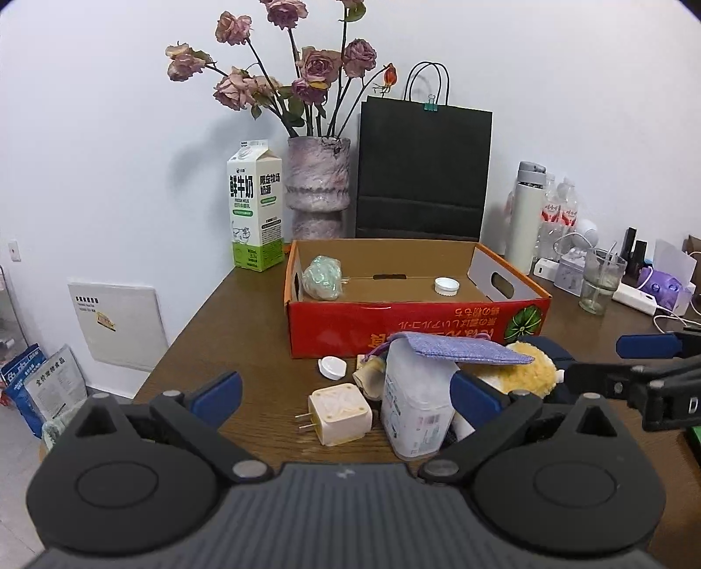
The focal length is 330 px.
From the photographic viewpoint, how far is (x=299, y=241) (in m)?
0.52

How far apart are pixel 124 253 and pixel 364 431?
89.1 centimetres

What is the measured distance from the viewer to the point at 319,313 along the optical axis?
0.33 m

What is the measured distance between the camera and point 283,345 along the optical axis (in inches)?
14.94

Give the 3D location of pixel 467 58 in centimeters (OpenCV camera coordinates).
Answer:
(26.9, -52.5, 55.8)

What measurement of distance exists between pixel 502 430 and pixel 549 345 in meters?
0.32

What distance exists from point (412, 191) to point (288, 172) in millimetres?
243

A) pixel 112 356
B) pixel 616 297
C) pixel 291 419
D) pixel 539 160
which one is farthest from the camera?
pixel 112 356

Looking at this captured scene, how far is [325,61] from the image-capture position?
1.360 feet

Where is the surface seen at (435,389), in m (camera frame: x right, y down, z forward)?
(0.060, 0.066, 0.210)

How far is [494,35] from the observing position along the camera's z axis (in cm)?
52.2

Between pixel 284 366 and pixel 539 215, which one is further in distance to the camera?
pixel 539 215

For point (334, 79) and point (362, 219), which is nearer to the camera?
point (334, 79)

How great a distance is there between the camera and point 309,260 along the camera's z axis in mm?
537

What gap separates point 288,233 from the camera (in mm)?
728

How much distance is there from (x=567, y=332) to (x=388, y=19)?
71.6cm

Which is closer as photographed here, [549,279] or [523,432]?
[523,432]

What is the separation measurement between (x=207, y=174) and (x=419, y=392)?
71.7cm

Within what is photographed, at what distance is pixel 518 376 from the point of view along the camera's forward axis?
0.23 meters

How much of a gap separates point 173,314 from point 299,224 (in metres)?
0.52

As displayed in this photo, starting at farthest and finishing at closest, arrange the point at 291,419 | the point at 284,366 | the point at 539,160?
the point at 539,160 → the point at 284,366 → the point at 291,419

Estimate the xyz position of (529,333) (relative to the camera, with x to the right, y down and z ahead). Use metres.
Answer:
(0.239, 0.054, 0.378)

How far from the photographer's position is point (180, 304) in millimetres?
860
